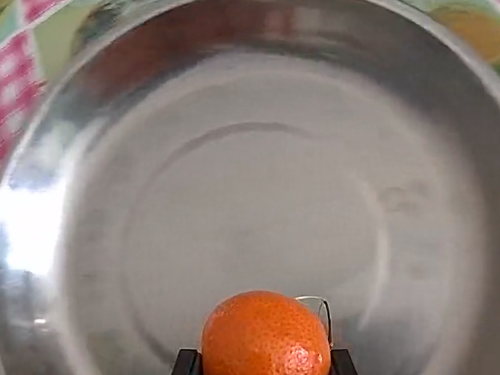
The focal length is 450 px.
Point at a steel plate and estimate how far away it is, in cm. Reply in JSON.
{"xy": [295, 136], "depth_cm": 19.1}
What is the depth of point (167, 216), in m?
0.195
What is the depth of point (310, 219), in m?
0.181
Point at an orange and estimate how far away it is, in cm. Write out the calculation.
Location: (262, 347)
Edge pixels: (202, 360), (329, 360)
Size in the image = 329 - 202 = 127 px
Real size: about 3.2 cm
Distance = focal length * real size / size in the image = 450 * 3.2 / 127 = 11.3 cm
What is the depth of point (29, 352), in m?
0.174
